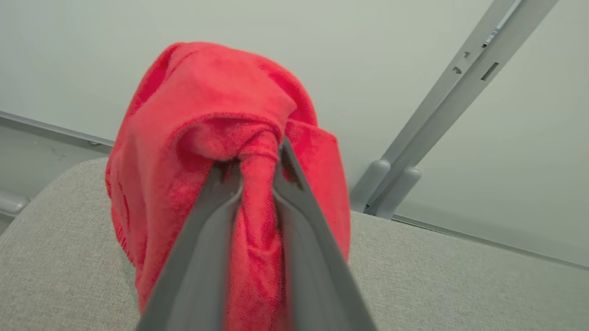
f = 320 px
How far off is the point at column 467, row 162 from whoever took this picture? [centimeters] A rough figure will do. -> ~69 cm
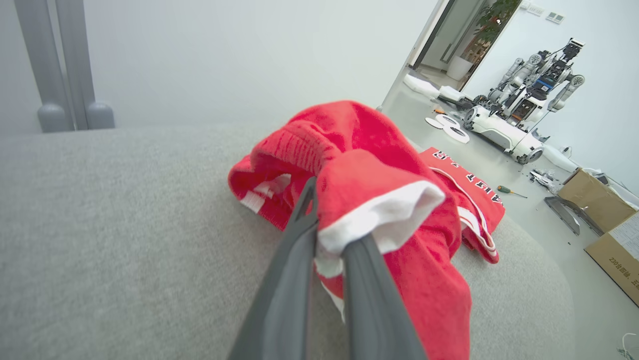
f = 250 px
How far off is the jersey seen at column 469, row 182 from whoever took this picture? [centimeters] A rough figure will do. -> ~39 cm
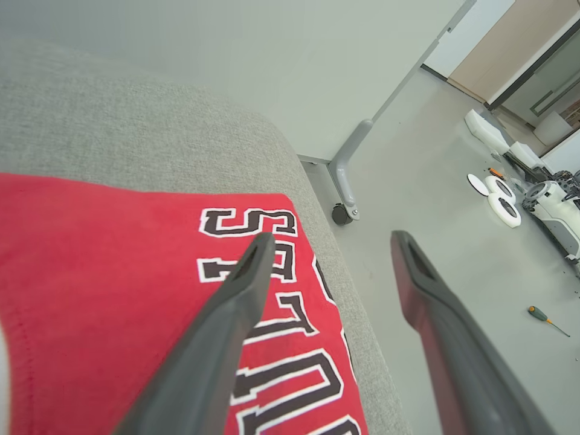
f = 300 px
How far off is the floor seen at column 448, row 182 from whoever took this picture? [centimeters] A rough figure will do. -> ~151 cm
